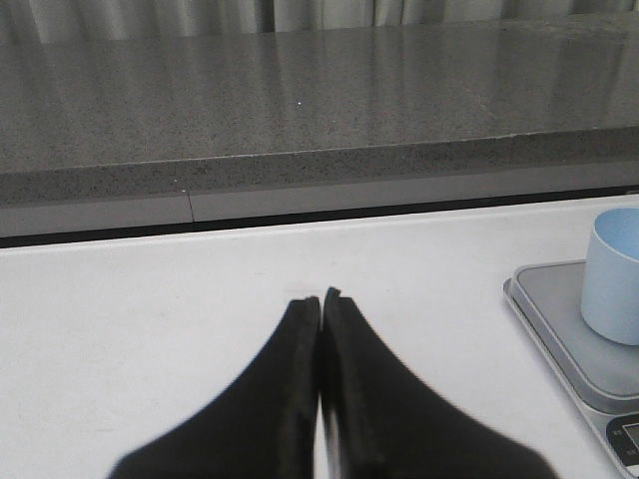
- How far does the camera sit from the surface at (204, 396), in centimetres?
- 38.7 centimetres
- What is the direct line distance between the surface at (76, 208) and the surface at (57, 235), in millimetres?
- 46 millimetres
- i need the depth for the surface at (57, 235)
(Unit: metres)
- 0.570 metres
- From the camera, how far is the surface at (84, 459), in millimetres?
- 345 millimetres
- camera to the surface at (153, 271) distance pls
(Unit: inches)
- 20.5 inches
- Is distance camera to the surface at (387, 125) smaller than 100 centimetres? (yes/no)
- yes
